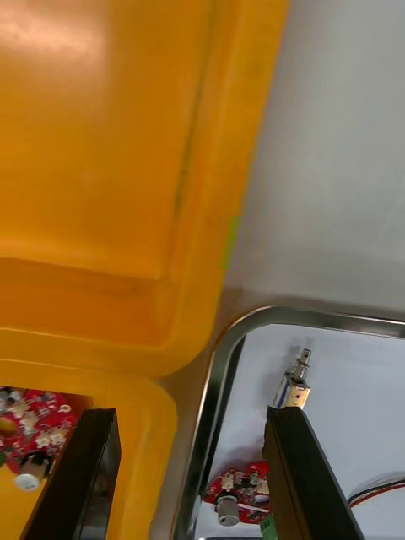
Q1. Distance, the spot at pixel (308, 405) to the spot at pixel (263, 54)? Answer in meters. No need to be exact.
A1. 0.23 meters

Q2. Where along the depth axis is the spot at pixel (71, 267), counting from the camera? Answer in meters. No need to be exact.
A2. 0.20 meters

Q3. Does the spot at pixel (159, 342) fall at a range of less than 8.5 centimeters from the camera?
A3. no

